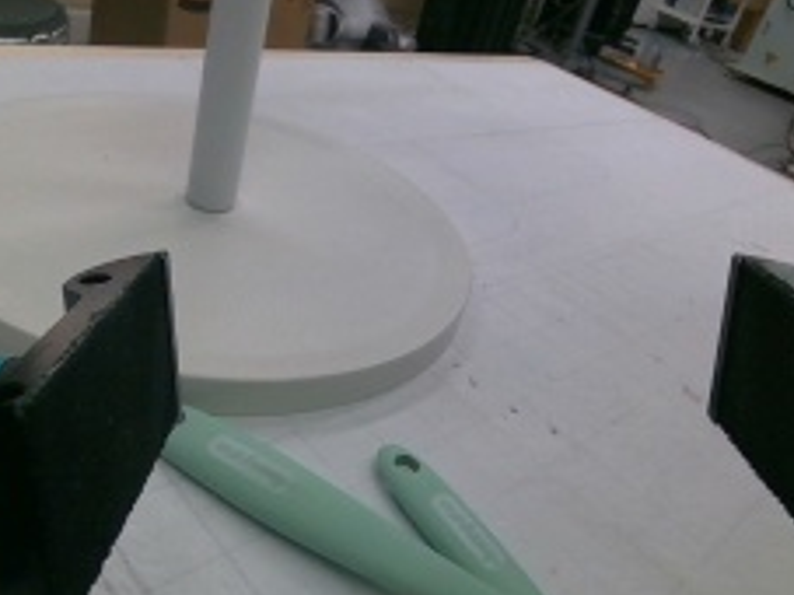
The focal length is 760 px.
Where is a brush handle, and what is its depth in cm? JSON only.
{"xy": [222, 456], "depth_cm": 18.8}
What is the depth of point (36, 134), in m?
0.304
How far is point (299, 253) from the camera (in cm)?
27.8
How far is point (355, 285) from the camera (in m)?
0.269
